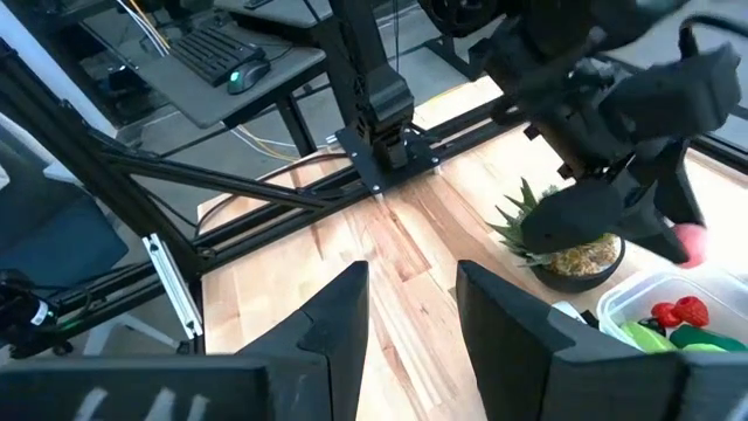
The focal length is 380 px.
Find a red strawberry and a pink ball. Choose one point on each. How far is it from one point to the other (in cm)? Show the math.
Red strawberry: pixel (690, 309), depth ≈ 34.0 cm
Pink ball: pixel (690, 232), depth ≈ 30.1 cm
Gap across the image ≈ 7.9 cm
Depth gap = 34.0 - 30.1 = 3.9 cm
Distance = √(gap across the image² + depth gap²) = √(7.9² + 3.9²) = 8.8 cm
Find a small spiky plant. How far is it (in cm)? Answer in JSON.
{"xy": [586, 259], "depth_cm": 39.2}
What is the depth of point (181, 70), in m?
1.11
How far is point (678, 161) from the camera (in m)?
0.27
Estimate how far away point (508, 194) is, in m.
0.56
